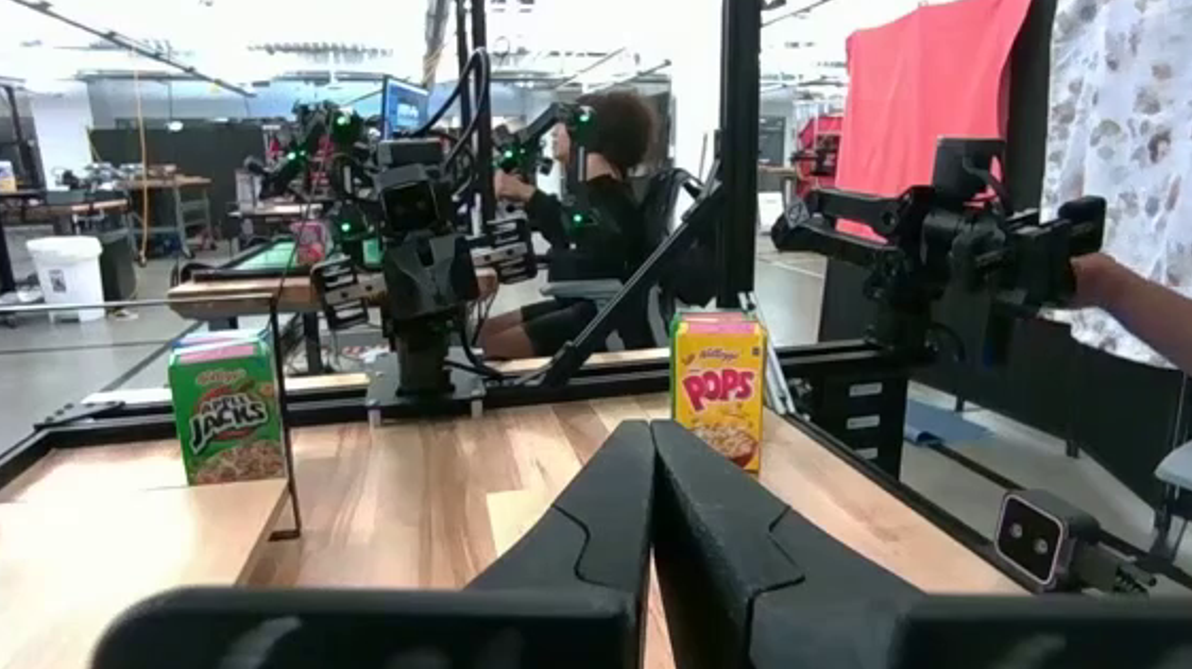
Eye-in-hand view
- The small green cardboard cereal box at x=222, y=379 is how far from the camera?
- 48.2 centimetres.
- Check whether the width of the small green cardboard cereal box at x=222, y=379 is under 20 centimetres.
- Yes.
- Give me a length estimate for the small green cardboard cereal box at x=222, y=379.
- 10.1 centimetres.
